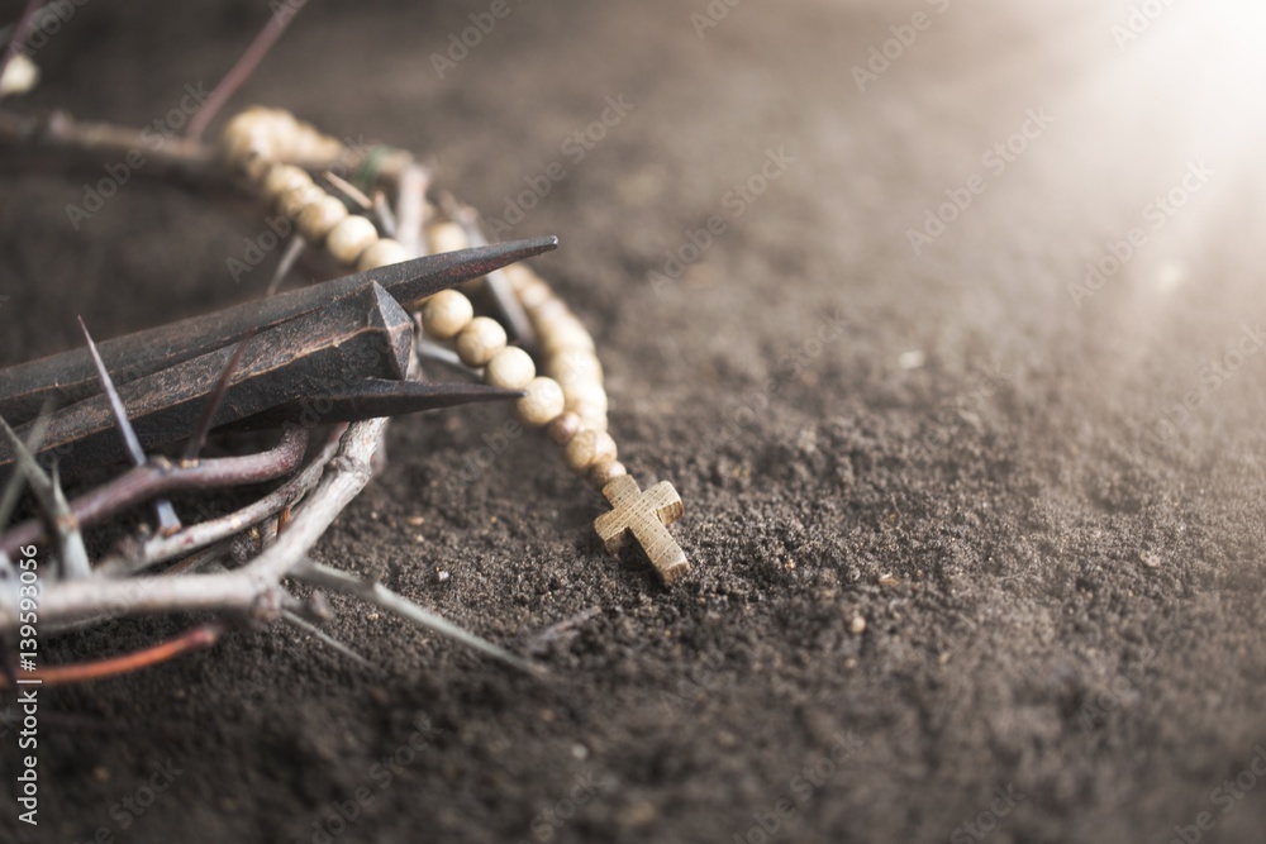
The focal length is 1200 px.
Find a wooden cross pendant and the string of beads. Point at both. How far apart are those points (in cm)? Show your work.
Wooden cross pendant: pixel (645, 524), depth ≈ 21.5 cm
String of beads: pixel (453, 311), depth ≈ 21.7 cm
Difference across the image ≈ 5.2 cm
Depth difference = 21.7 − 21.5 = 0.2 cm
Straight-line distance = √(difference across the image² + depth difference²) = √(5.2² + 0.2²) = 5.2 cm
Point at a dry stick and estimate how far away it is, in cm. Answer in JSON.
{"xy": [231, 520], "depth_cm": 19.2}
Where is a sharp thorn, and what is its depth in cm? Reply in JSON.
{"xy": [129, 433], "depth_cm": 18.1}
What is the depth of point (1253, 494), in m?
0.217
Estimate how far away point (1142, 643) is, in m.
0.193
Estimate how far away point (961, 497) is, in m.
0.223
